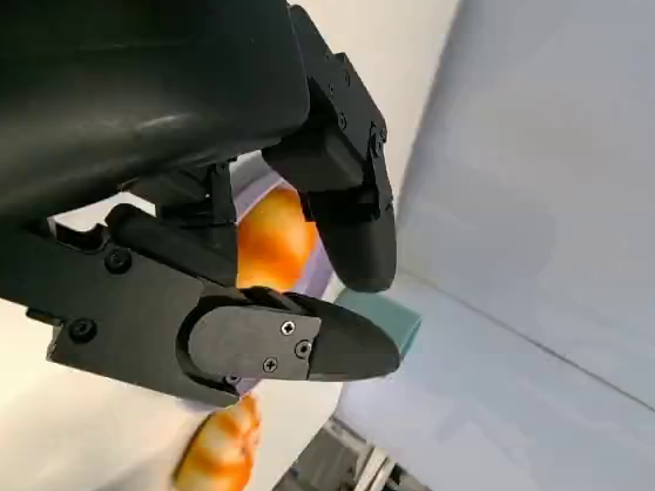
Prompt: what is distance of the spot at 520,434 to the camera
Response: The spot at 520,434 sits about 0.609 m away.

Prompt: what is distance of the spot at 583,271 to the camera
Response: The spot at 583,271 sits about 0.476 m away.

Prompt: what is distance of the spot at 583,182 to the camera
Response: The spot at 583,182 sits about 0.438 m away.

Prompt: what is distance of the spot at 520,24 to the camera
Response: The spot at 520,24 sits about 0.411 m away.

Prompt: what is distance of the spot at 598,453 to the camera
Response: The spot at 598,453 sits about 0.553 m away.

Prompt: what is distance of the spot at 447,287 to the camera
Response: The spot at 447,287 sits about 0.582 m away.

